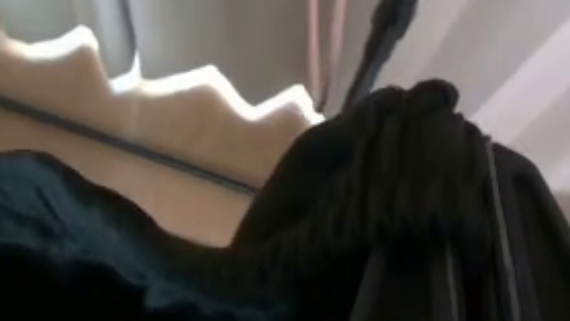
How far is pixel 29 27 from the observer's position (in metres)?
1.341

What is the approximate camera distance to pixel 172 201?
1.341m

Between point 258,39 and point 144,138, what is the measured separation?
317mm

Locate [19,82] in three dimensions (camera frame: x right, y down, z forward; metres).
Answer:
(-0.494, -0.145, 1.397)

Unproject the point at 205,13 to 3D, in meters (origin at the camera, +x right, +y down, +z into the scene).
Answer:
(-0.128, -0.248, 1.195)

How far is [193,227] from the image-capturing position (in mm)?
1320

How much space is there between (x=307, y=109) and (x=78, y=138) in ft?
1.432

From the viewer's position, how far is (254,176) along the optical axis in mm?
1375

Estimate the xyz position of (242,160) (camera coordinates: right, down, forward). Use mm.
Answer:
(-80, 1, 1392)

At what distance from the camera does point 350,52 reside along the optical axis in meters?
1.091

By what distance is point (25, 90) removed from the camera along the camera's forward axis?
54.79 inches

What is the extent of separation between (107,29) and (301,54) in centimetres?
33.0

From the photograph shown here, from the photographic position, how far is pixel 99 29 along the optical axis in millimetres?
1238

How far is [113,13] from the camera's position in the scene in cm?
118.1

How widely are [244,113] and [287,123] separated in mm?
90

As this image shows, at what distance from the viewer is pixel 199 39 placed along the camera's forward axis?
1274 millimetres
